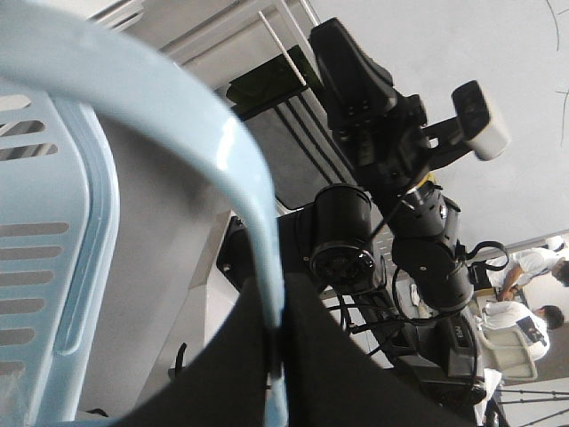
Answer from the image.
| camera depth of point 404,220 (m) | 0.392 |
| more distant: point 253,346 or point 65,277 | point 65,277 |
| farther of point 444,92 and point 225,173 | point 444,92 |
